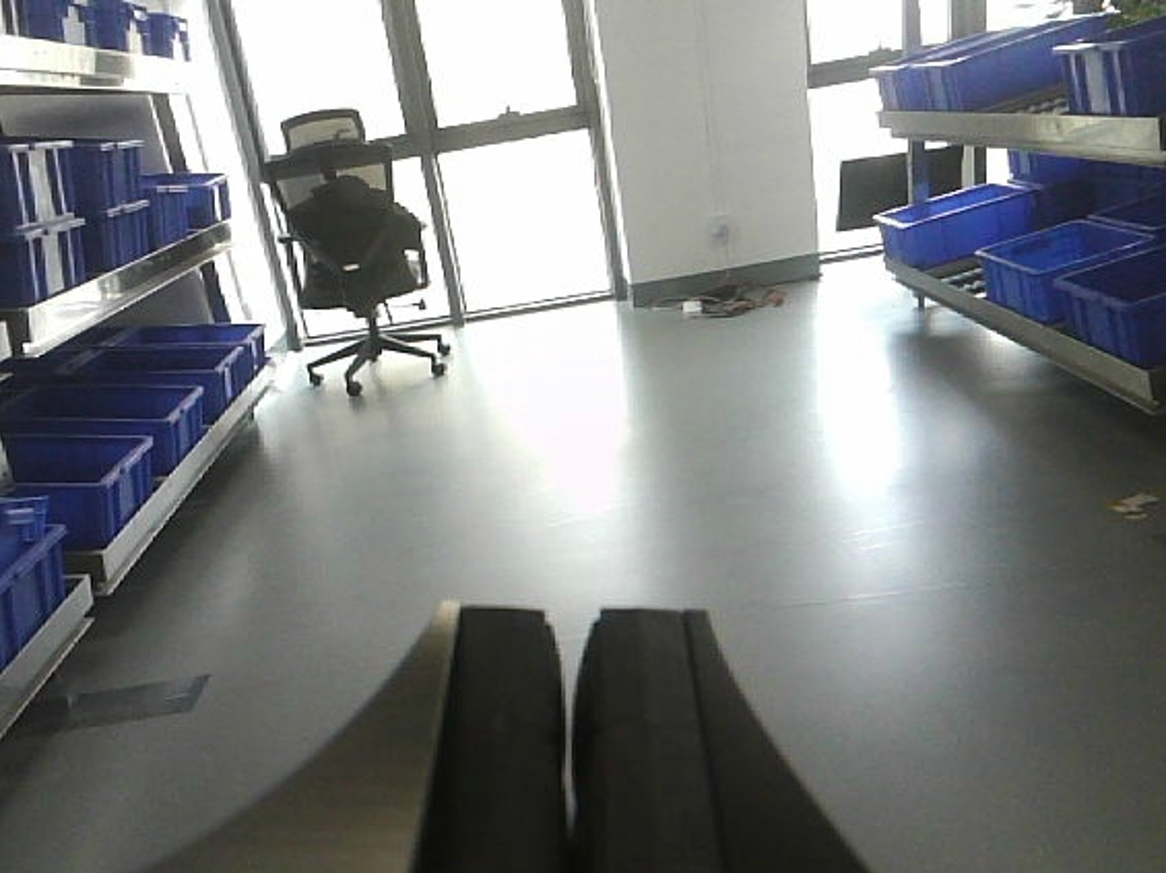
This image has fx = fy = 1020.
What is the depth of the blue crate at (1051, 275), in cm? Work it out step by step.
True size ≈ 42.4 cm
Edge pixels: (987, 295), (1131, 251)
Apparent size = √((1131 − 987)² + (295 − 251)²) = 151 px
Distance from the camera = focal length × true size ÷ apparent size = 1020 × 42.4 ÷ 151 = 286.4 cm
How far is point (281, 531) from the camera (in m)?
2.883
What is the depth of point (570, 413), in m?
3.471
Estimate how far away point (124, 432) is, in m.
2.737
